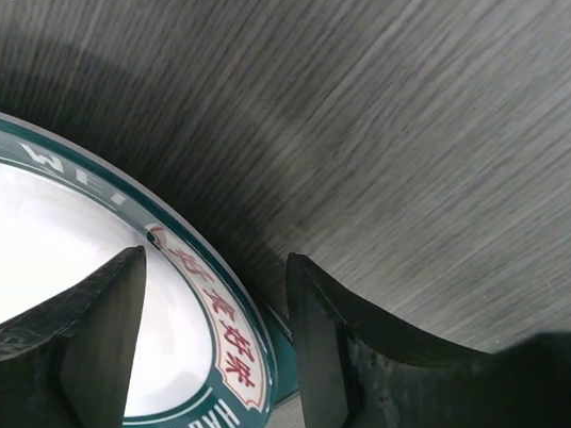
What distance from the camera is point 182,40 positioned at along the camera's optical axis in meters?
0.13

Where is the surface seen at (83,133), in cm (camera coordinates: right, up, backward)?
(-6.8, 2.7, -14.7)

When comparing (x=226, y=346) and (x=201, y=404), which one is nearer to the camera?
(x=226, y=346)

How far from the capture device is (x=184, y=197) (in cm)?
15.8

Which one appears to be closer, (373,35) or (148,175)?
(373,35)

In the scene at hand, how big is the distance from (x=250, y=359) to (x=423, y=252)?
6.8 cm

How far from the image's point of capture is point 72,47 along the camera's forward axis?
0.427 ft

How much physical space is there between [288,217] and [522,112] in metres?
0.07

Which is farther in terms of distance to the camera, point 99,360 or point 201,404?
point 201,404

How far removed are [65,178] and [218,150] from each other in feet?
0.16

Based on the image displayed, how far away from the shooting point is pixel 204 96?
0.444 ft

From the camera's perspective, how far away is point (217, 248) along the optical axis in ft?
0.56

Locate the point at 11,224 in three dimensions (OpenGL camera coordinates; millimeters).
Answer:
(-99, -4, -154)

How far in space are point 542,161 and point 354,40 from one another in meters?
0.06

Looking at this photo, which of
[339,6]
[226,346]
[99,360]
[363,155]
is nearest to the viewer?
[99,360]

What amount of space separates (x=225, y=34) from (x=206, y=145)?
0.04 meters

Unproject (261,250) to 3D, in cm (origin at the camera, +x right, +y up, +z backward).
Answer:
(-0.9, -1.3, -16.8)

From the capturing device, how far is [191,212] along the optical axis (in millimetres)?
161

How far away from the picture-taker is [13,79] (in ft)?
0.45

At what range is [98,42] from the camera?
0.422ft

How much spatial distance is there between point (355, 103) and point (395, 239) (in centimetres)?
5.0

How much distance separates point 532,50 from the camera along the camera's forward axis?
12.1 cm

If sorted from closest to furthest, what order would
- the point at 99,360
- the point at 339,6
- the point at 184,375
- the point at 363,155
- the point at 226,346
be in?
the point at 99,360, the point at 339,6, the point at 363,155, the point at 226,346, the point at 184,375
